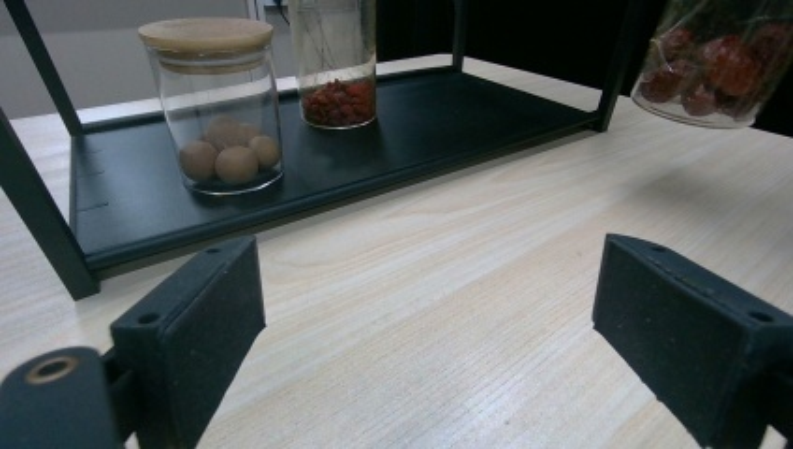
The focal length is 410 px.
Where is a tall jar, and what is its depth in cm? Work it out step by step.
Position in the image: (210, 57)
Edge pixels: (164, 110), (277, 100)
Size in the image = √((277 - 164)² + (110 - 100)²) = 113 px
True size ≈ 6.0 cm
Depth = focal length × true size / size in the image = 410 × 6.0 / 113 = 21.8 cm
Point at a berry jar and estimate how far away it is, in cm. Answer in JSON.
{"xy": [719, 53], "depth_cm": 20.4}
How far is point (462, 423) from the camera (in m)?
0.134
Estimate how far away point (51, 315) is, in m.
0.172
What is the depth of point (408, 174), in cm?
25.8
